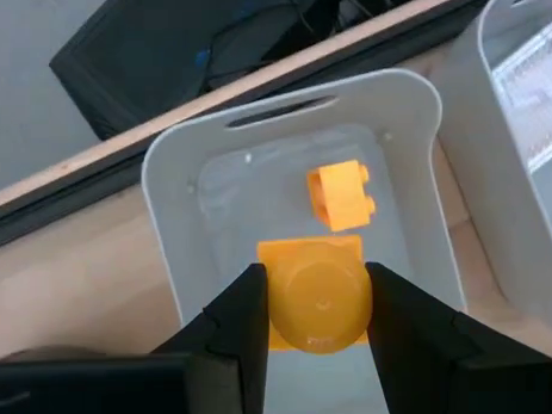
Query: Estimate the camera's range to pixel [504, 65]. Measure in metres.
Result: 0.226 metres, roughly.
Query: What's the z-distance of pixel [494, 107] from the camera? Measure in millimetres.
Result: 174 millimetres, roughly.
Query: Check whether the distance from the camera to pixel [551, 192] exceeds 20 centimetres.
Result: Yep
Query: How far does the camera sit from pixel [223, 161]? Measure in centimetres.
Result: Looks like 24.2 centimetres.
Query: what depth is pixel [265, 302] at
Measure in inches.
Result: 3.3 inches or so.
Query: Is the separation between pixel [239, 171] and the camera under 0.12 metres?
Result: Nope
